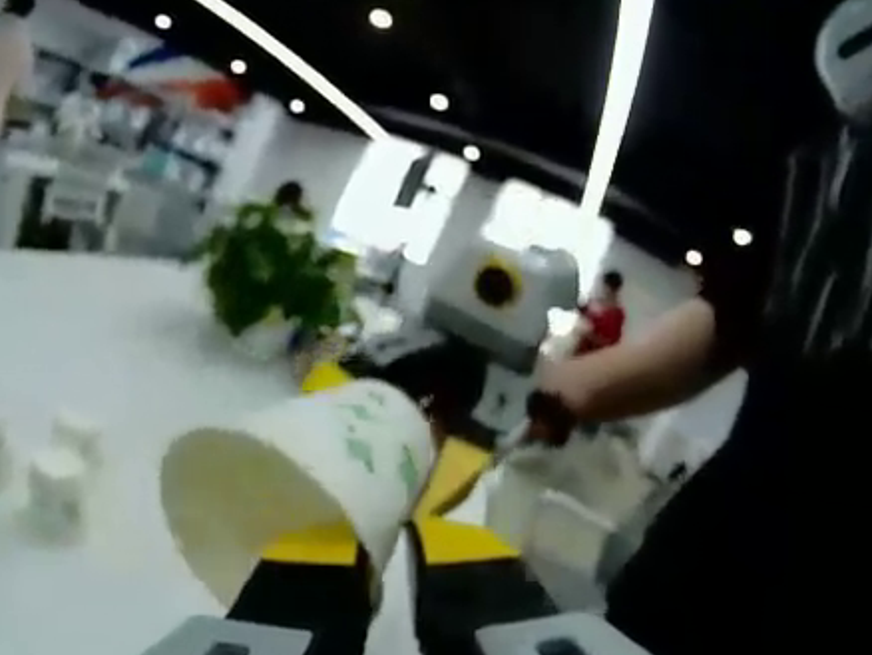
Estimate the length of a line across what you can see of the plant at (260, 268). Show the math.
Physical size ≈ 30.3 cm
Edges: (206, 270), (353, 266)
Size in the image = √((353 - 206)² + (270 - 266)²) = 147 px
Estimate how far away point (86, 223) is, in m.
2.289
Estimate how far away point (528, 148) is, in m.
4.386
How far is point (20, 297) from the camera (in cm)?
60.1
